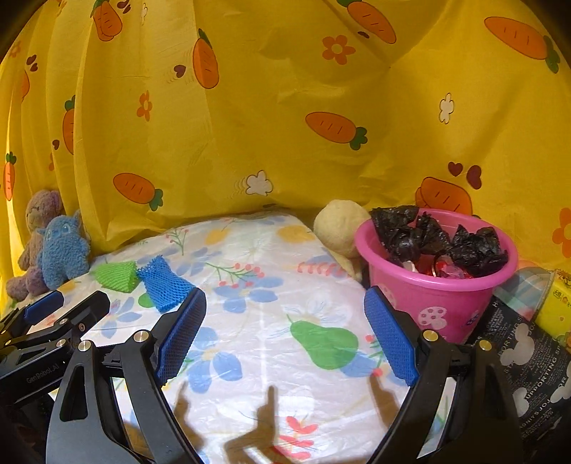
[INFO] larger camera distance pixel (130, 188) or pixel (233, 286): Pixel (130, 188).
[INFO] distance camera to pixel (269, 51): 42.4 centimetres.
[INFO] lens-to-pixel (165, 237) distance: 50.7 centimetres.
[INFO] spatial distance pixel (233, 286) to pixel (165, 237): 29.4 centimetres.
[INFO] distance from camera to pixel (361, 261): 53.7 centimetres.
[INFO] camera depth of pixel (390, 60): 39.0 centimetres.
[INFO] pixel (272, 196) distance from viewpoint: 51.0 centimetres.
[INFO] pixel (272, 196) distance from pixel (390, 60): 49.3 centimetres.
